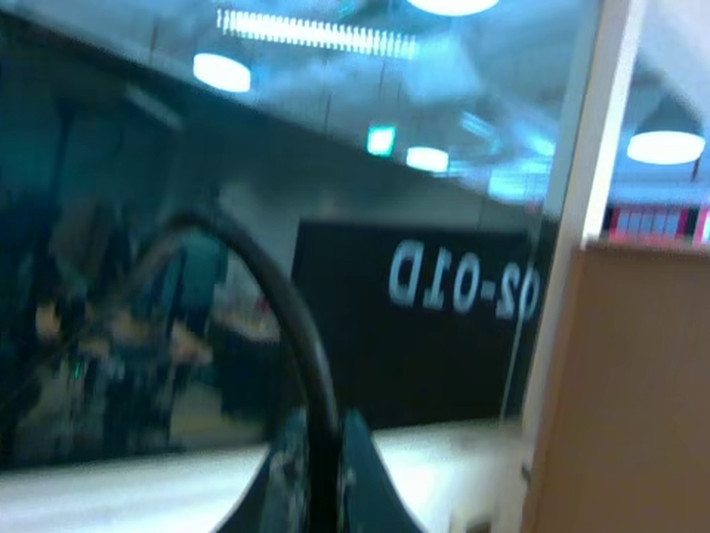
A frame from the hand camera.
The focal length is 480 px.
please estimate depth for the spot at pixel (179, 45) Its depth is about 466 mm.
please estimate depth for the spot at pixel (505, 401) Its depth is about 824 mm.
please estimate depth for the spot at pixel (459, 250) Its depth is about 711 mm.
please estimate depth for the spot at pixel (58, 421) Its depth is about 457 mm.
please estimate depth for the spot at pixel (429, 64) Its depth is about 638 mm.
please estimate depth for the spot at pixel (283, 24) Its depth is about 522 mm.
